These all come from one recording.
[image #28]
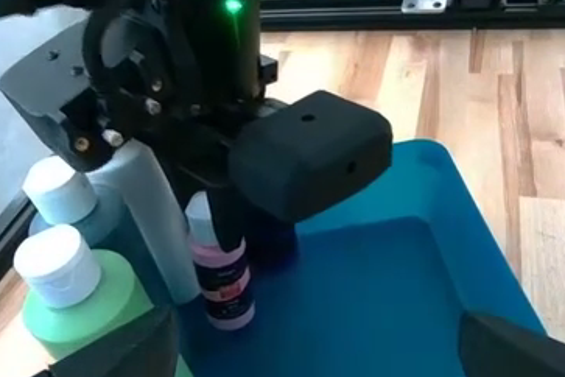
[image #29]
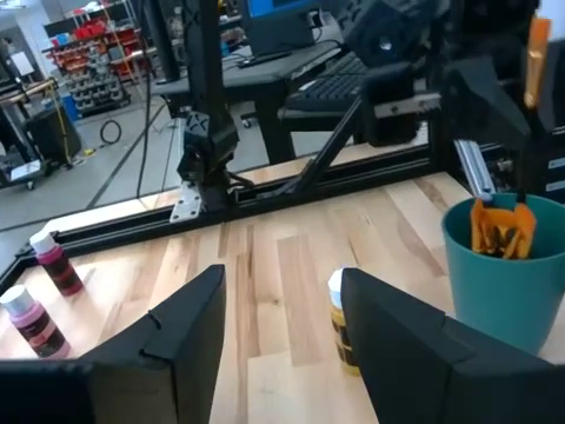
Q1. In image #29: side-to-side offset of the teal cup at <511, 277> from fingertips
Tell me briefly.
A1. Looks like 6.2 in right.

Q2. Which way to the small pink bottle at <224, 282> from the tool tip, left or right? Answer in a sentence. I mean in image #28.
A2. That's left.

